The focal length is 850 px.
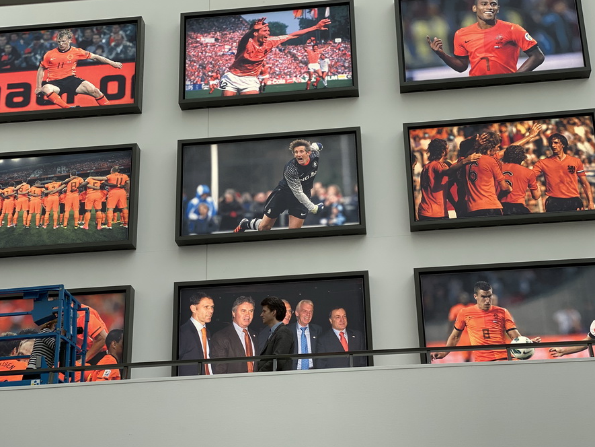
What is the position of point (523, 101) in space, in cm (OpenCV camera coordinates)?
(260, -141, 982)

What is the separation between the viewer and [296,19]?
10.3 m

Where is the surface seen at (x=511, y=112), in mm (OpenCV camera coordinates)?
(2466, -1272, 9792)

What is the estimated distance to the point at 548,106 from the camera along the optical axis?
976cm

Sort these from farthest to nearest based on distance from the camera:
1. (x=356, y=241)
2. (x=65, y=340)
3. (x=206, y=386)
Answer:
(x=356, y=241), (x=65, y=340), (x=206, y=386)

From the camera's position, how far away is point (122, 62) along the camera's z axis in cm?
1035

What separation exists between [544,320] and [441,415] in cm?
282

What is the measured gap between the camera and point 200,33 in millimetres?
10387

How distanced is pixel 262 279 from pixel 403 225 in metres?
1.68

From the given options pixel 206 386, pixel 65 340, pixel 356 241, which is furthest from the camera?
pixel 356 241

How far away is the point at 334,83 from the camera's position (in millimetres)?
9954

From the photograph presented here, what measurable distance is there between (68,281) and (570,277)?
554 centimetres

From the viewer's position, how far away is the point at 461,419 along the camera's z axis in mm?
6512

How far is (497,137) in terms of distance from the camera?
9.61 metres

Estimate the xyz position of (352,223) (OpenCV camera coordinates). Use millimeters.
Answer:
(609, 3, 9391)

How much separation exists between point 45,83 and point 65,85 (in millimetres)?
263

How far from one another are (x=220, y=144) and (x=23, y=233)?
2.50 m

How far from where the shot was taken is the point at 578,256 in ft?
30.2

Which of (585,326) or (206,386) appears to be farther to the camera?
(585,326)

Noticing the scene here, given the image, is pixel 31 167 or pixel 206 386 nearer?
pixel 206 386

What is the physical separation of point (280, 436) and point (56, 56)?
20.0ft

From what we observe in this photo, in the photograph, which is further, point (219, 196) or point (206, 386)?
point (219, 196)

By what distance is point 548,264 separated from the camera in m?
9.09
